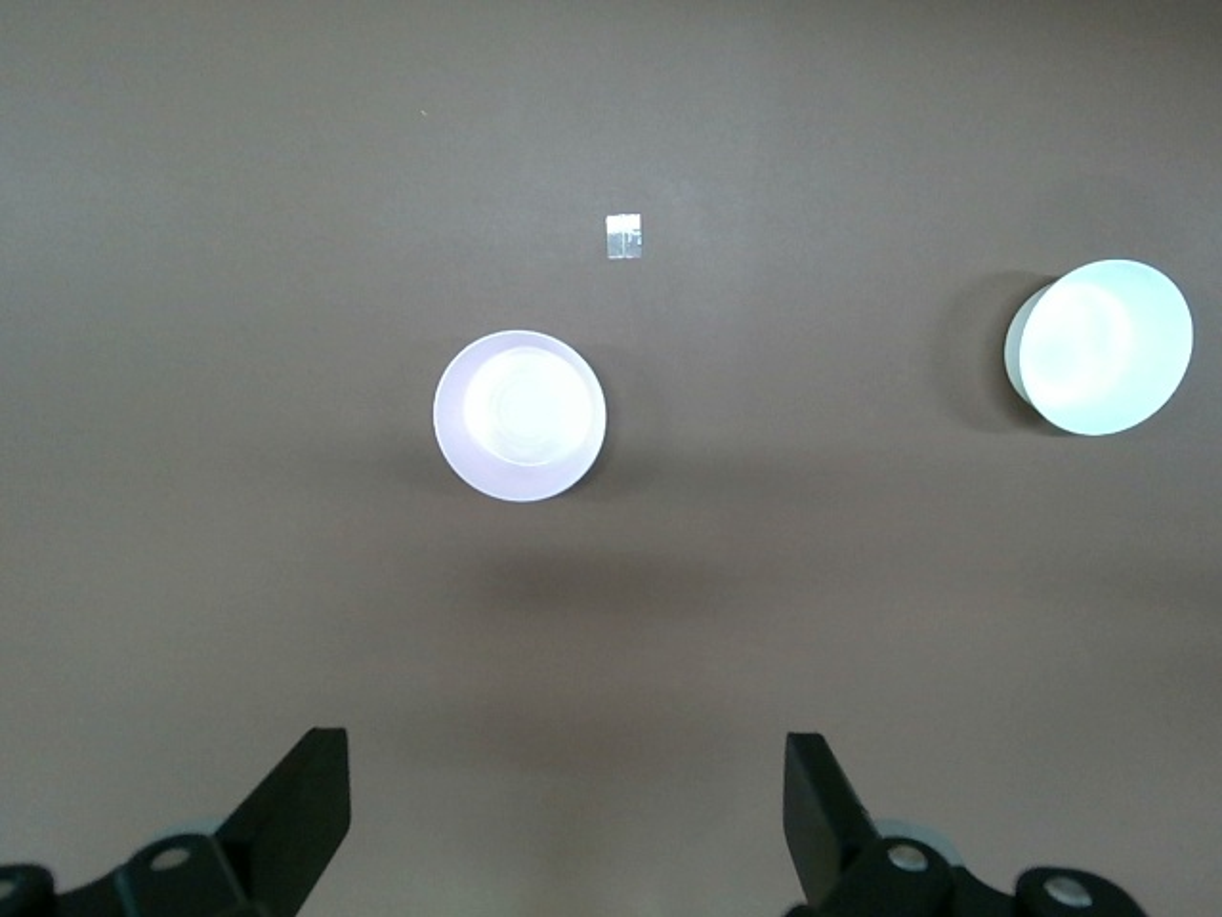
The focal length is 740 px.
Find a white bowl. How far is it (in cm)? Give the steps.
Location: (1100, 344)
Opposite edges: (1024, 396), (1184, 300)
Size in the image = √((1184 − 1024)² + (396 − 300)²) = 187 px
Actual size ≈ 12.1 cm
Depth = focal length × actual size / size in the image = 740 × 12.1 / 187 = 47.9 cm
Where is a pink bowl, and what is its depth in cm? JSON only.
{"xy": [518, 413], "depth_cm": 54.2}
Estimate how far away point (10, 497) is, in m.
0.558
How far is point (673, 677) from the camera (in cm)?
58.2
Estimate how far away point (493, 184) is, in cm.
51.3
